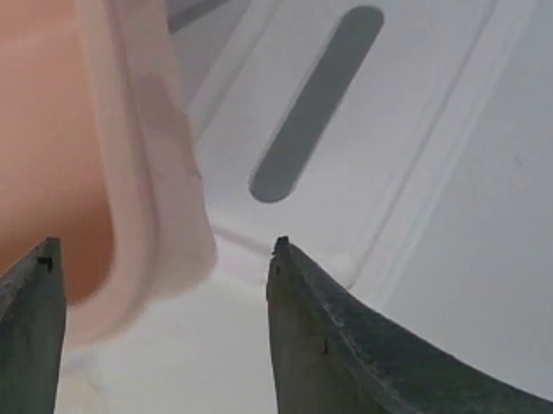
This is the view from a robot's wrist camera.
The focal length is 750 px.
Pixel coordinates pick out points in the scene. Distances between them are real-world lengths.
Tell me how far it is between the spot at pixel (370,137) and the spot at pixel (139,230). ~31.7 cm
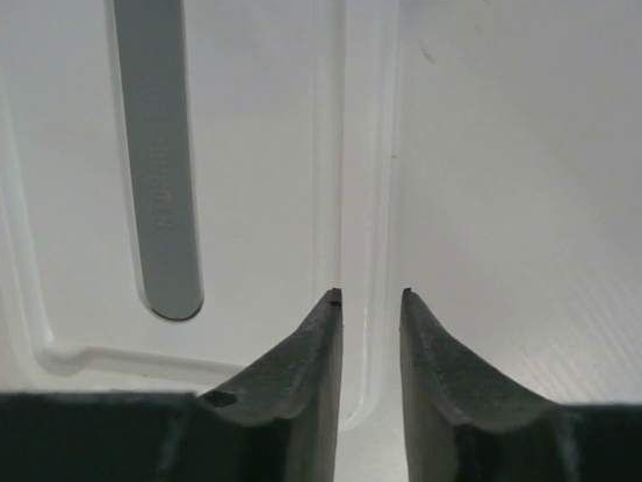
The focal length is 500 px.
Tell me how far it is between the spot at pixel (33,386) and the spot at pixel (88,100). ~18.3 cm
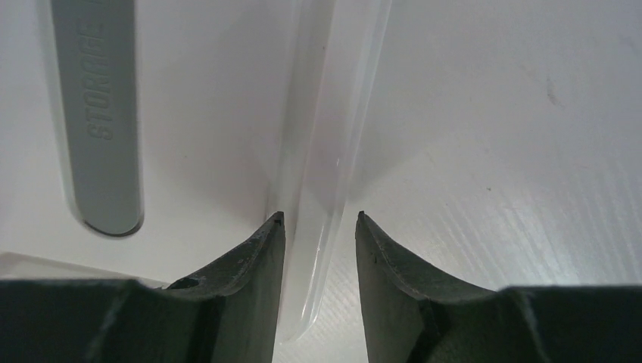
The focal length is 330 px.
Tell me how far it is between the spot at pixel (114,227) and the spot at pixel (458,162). ~17.0 cm
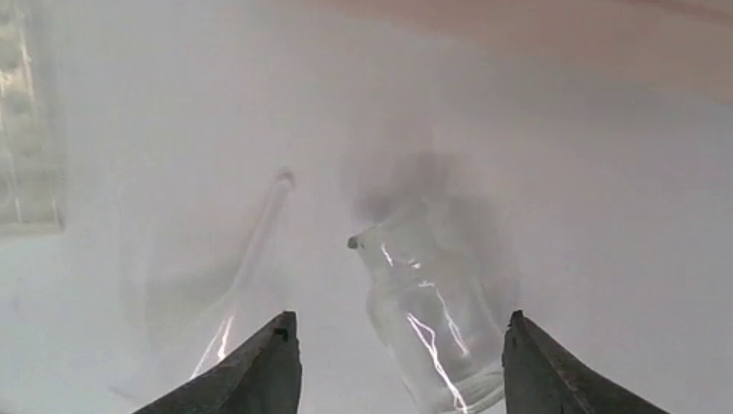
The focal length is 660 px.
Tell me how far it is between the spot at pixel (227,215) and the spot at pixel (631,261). ~17.5 cm
